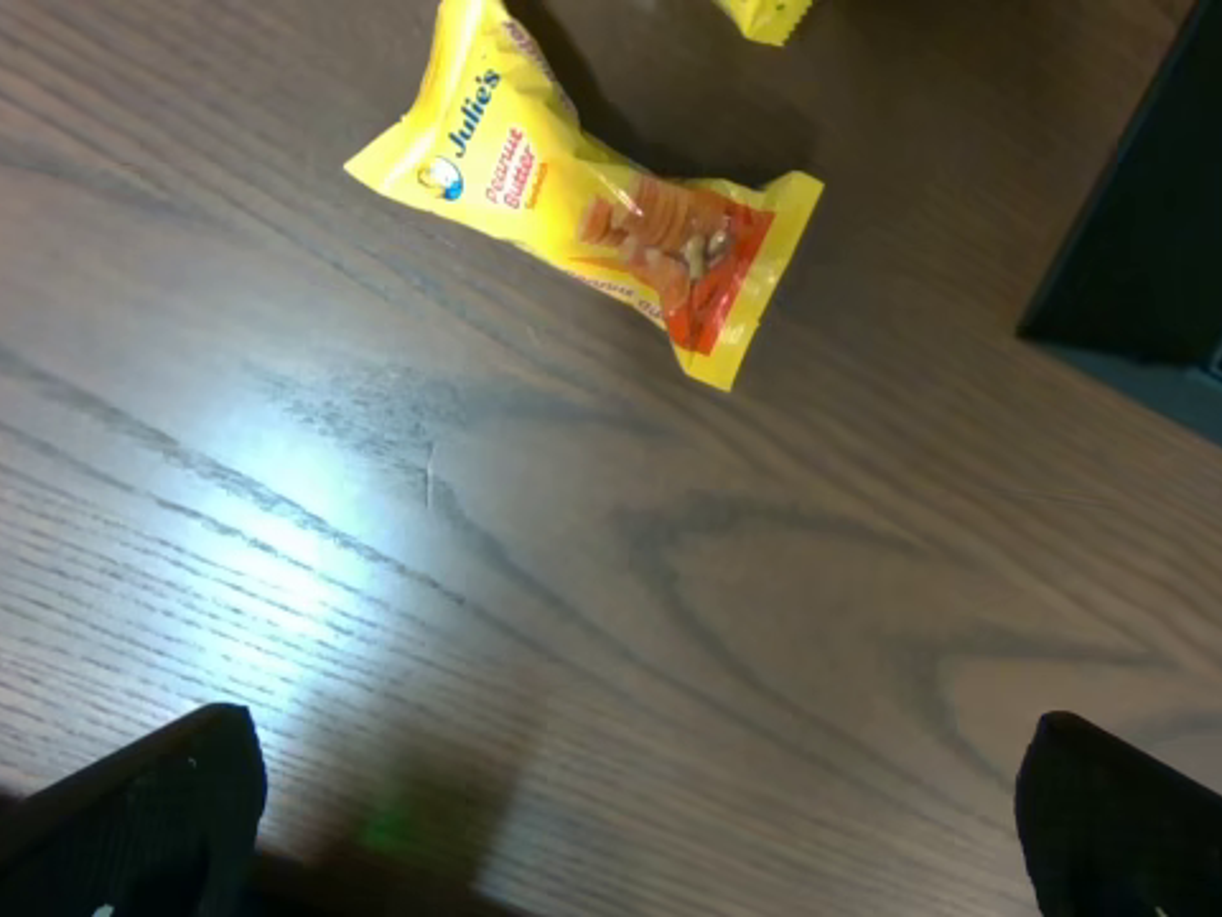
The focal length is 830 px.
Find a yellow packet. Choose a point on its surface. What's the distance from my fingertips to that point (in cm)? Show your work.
Where the fingertips would meet: pixel (626, 753), depth ≈ 9.5 cm
Yellow packet: pixel (490, 161), depth ≈ 21.4 cm
Forward = object depth - fingertip depth = 21.4 - 9.5 = 11.9 cm
Right of the fingertips ≈ -3.7 cm
Down from the fingertips ≈ -11.1 cm
Total distance = √(forward² + right² + down²) = √(11.9² + (-3.7)² + (-11.1)²) = 16.7 cm
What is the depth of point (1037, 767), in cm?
9.1
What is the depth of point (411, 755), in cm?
28.1
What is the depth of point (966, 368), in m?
0.28
